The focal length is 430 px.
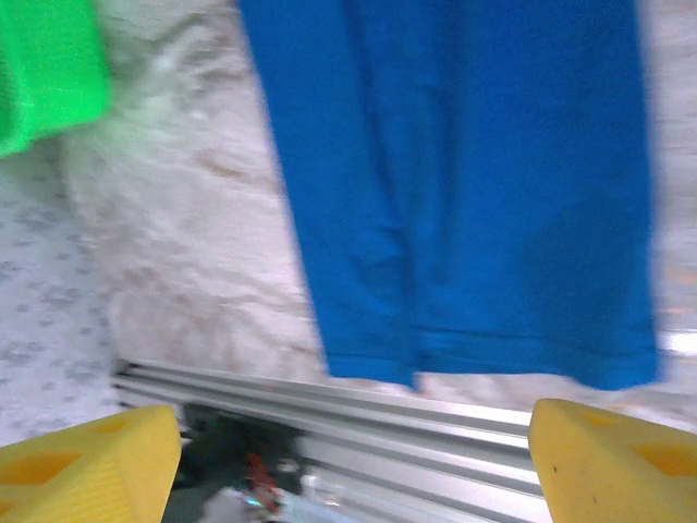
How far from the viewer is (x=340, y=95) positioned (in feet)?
0.899

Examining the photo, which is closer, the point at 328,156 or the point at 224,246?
the point at 328,156

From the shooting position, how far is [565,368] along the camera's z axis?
233 mm

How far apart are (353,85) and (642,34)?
0.151m

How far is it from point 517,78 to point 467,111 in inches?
1.17

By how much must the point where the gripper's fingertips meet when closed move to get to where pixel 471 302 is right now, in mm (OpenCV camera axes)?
(72, -11, 163)

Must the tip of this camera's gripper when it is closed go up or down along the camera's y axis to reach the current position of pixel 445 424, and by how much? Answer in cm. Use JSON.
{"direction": "down", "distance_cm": 7.8}

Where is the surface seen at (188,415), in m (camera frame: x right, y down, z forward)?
(-0.195, 0.186, 0.512)

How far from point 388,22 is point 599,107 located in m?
0.125

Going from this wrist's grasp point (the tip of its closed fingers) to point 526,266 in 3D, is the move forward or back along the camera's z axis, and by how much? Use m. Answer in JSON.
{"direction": "forward", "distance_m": 0.141}

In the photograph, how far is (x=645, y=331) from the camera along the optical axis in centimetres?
20.6

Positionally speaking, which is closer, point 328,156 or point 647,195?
point 647,195

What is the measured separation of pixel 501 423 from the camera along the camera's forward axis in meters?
0.270

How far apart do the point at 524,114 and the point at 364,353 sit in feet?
0.627

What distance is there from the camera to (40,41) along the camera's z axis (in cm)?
37.9

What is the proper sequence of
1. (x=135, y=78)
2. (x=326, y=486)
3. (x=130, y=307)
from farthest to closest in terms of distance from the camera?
(x=130, y=307), (x=135, y=78), (x=326, y=486)

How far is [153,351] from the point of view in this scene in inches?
21.58

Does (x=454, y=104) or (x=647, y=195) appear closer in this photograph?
(x=647, y=195)

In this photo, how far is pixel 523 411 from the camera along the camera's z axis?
0.851 feet

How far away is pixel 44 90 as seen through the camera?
0.383m

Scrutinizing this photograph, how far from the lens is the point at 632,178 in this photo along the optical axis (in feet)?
0.643

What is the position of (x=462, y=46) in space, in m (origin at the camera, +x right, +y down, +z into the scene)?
(0.060, -0.115, 0.226)

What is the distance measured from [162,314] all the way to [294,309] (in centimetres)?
23.0

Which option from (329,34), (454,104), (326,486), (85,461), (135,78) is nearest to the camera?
(85,461)

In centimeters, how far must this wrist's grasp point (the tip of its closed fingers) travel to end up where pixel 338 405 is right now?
27.9

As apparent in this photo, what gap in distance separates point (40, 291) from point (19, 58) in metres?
0.353

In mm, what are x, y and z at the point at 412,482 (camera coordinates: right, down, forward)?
(48, 170, 326)
